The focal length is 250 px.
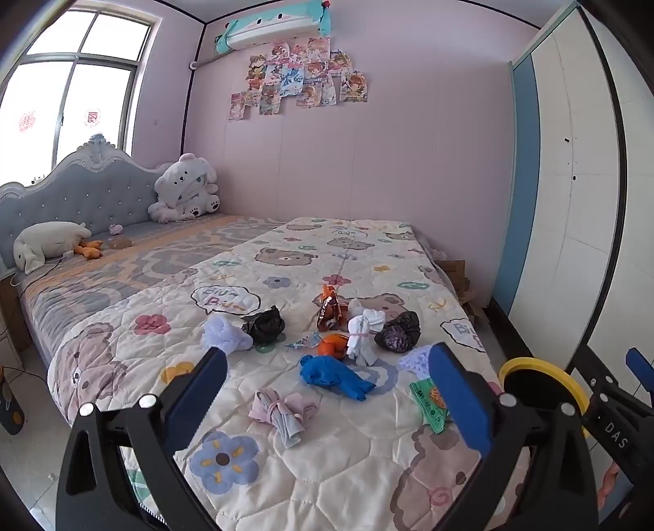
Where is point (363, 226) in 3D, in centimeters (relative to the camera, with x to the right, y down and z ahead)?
(25.7, -36.2, 172.1)

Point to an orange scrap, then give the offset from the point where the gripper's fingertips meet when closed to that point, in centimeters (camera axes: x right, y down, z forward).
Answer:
(332, 345), offset (0.9, 7.4, 26.4)

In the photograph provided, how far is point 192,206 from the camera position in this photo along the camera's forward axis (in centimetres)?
191.4

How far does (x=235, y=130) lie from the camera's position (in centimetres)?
185.1

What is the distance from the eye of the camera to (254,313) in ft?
1.728

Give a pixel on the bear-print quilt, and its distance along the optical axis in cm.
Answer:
(327, 458), 21.1 cm

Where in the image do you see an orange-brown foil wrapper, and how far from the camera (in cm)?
(330, 313), 48.5 cm

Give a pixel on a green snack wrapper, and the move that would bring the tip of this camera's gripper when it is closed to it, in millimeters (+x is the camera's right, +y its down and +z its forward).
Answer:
(426, 402), offset (127, 124, 142)

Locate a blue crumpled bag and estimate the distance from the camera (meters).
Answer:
(332, 377), 0.311 meters

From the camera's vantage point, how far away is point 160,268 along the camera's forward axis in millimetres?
790

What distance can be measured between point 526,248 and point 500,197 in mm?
488

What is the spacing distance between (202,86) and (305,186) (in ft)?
5.412

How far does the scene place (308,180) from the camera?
6.071 feet

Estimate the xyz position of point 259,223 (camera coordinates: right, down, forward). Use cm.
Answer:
(-49.9, -40.4, 178.4)

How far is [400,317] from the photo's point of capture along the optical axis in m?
0.441

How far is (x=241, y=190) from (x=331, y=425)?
2.141 m

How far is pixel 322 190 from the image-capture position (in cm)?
184.6

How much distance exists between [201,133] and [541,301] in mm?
2997

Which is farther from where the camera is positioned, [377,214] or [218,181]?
[218,181]

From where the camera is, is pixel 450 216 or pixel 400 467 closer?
pixel 400 467

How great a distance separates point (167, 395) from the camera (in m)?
0.068

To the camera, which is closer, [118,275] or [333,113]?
[118,275]
